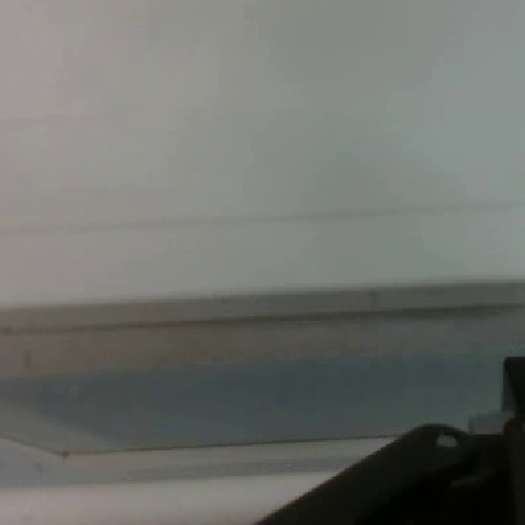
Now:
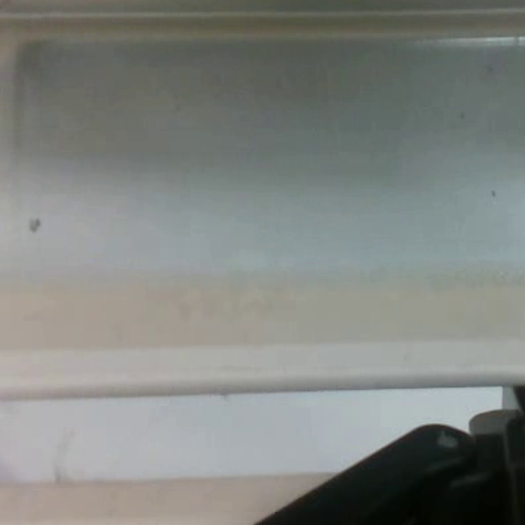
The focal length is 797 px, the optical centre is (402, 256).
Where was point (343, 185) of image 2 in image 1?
out of view
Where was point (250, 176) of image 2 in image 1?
out of view
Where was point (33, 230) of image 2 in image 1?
out of view
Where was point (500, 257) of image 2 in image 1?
out of view
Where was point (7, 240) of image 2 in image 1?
out of view
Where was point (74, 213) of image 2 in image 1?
out of view
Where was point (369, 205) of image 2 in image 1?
out of view
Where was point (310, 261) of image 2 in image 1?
out of view
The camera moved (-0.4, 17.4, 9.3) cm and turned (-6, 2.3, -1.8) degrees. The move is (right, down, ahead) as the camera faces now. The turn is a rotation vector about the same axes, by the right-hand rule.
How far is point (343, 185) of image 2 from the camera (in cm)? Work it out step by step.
In image 1: out of view, so can't triangulate
Depth by eye ~ 37.5 cm
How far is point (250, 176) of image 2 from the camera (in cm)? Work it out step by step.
In image 1: out of view, so can't triangulate
Depth by eye ~ 37.5 cm
